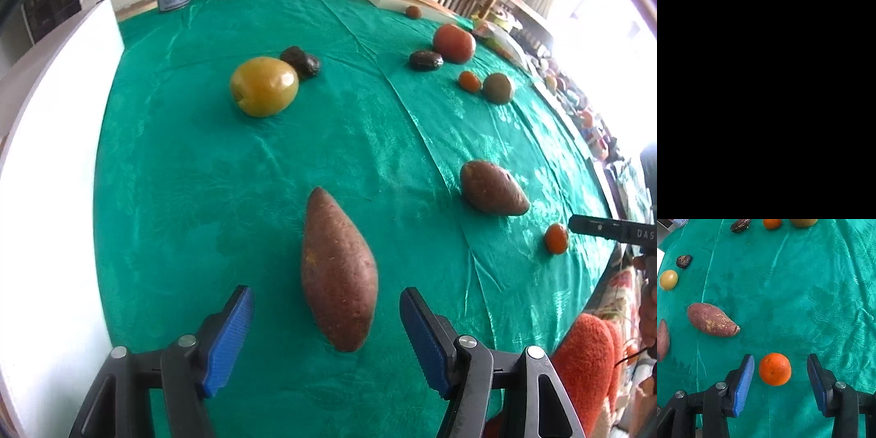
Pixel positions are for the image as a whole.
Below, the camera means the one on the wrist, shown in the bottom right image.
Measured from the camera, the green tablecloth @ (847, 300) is fifteen centimetres away.
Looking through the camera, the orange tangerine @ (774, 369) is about ten centimetres away.
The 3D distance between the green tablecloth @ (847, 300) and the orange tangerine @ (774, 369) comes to eleven centimetres.
